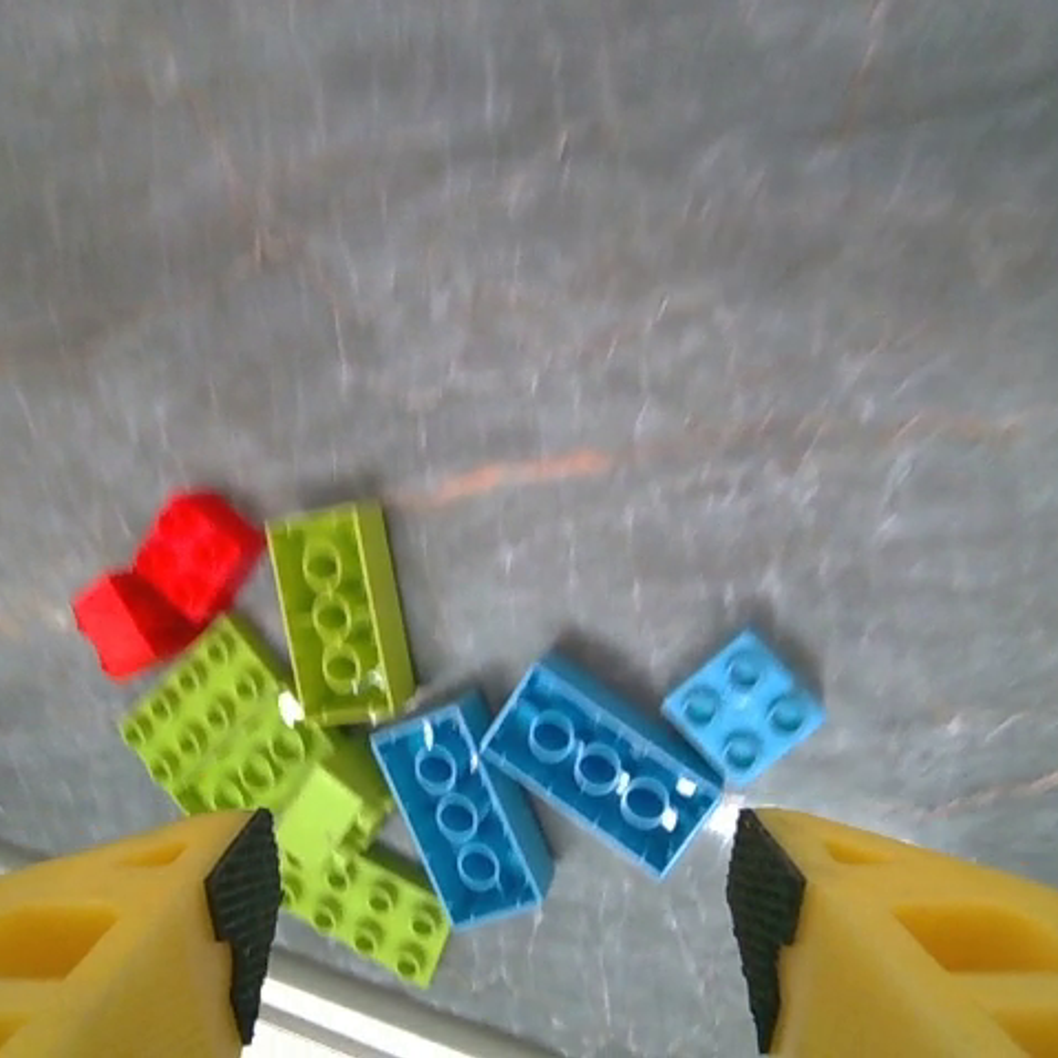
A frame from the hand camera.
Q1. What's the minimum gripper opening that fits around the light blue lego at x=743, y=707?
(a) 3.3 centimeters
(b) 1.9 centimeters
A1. a

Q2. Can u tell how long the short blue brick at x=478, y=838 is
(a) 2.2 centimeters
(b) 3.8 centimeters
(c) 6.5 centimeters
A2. c

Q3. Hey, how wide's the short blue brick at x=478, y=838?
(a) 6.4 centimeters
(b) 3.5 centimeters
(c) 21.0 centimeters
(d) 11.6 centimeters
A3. b

